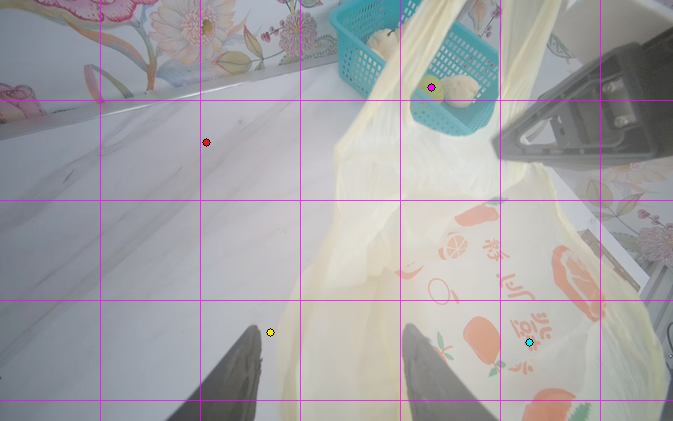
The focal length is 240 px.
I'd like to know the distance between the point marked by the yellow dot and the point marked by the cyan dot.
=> approximately 0.267 meters
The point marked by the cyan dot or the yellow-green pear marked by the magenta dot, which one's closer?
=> the point marked by the cyan dot
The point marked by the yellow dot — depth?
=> approximately 0.295 meters
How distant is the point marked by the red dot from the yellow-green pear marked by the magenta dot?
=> approximately 0.421 meters
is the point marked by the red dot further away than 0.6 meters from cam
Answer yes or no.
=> no
